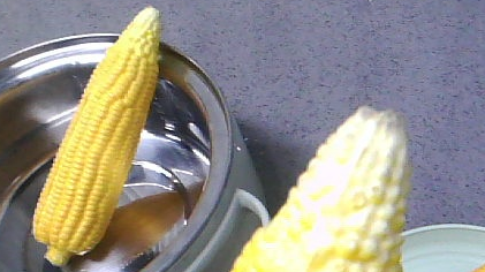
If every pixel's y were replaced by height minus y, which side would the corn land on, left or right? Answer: left
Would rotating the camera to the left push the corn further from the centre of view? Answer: no
